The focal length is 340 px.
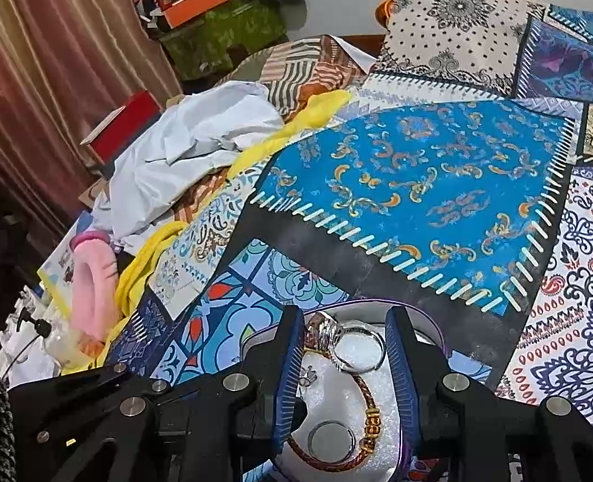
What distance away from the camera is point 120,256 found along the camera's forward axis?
59.0 centimetres

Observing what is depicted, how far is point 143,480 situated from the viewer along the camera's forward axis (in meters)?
0.055

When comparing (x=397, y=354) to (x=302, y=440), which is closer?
(x=397, y=354)

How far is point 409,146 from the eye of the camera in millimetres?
259

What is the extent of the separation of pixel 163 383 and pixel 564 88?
0.561 m

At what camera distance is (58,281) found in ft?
2.339

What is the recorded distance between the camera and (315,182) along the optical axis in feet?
0.831

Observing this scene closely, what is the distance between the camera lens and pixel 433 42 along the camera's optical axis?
0.420 meters

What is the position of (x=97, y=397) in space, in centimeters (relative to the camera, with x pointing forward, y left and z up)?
(12.8, 9.4, -7.1)

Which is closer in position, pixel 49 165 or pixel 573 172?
pixel 573 172

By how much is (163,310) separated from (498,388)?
0.944 ft

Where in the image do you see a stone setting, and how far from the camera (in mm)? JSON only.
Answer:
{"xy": [325, 330], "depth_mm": 173}

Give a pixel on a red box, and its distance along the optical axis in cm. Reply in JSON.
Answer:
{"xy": [128, 127], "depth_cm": 99.1}

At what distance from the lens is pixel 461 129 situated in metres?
0.268

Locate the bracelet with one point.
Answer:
(367,413)

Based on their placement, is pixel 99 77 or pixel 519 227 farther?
pixel 99 77

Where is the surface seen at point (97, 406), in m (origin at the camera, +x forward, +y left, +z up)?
(0.123, 0.092, -0.073)

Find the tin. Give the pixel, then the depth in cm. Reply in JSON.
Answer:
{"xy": [395, 469], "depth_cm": 11.3}

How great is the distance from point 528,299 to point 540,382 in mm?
51

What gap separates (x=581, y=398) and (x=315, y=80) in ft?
2.931

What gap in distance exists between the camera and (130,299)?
0.520 meters
